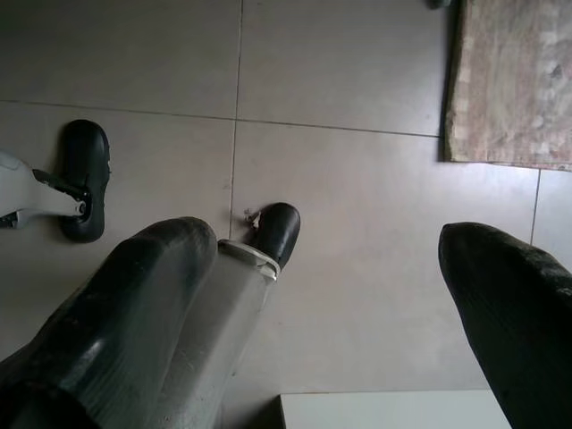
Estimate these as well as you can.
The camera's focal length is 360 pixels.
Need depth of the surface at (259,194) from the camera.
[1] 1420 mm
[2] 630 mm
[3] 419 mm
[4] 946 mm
2

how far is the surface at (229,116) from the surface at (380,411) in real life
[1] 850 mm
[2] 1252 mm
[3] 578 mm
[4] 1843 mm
3

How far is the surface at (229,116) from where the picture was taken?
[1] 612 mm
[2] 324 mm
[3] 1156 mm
1

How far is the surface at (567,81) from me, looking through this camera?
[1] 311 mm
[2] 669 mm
2

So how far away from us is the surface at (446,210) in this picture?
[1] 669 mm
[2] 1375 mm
1

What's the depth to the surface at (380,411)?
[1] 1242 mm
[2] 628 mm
2

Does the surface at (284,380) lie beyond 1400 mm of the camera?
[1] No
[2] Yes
1

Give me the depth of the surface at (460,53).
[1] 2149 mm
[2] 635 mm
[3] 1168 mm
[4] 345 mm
2

